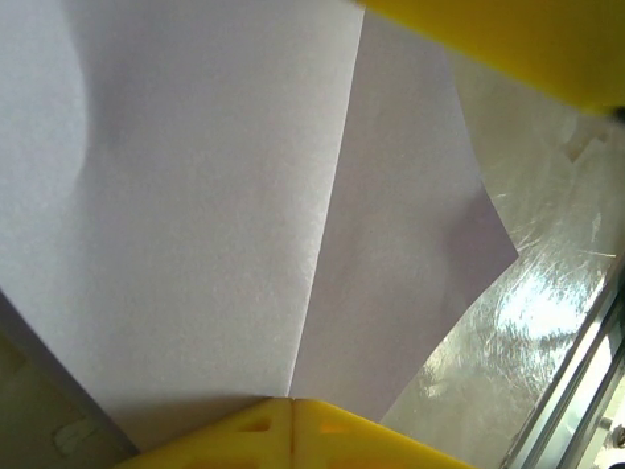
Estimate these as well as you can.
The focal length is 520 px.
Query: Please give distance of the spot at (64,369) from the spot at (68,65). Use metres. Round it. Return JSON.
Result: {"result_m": 0.04}
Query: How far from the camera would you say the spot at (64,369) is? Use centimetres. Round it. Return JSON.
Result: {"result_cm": 6}
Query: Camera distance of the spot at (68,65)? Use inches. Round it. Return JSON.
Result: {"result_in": 2}
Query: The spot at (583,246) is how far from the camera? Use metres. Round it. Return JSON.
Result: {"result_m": 0.19}
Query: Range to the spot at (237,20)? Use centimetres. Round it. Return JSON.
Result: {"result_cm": 7}
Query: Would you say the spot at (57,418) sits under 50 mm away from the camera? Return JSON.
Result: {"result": false}
